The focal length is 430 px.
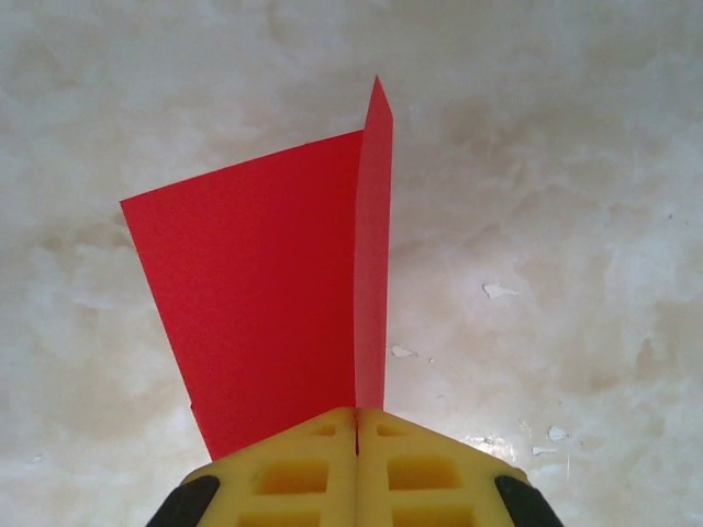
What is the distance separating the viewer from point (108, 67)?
20.2 cm

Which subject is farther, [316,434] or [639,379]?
[639,379]

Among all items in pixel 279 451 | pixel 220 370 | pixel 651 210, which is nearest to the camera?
pixel 279 451

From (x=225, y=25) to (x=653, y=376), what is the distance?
0.850 feet

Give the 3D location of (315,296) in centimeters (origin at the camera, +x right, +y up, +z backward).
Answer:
(-0.9, -0.8, -11.4)

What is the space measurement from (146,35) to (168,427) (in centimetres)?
18.5

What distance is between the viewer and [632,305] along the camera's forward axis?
0.656 feet

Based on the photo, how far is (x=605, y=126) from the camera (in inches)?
7.86

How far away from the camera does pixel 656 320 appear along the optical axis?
20.0cm

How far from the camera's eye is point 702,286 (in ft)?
0.65

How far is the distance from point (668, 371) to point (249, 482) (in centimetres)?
21.3

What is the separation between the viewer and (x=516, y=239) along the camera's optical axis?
0.657 feet

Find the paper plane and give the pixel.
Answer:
(275, 287)

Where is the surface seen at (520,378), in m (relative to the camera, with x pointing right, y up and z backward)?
(0.078, -0.051, -0.200)

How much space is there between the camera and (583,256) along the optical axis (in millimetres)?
200

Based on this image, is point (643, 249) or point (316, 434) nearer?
point (316, 434)

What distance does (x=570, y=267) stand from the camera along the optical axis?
0.656ft

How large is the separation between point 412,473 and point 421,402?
0.13 metres
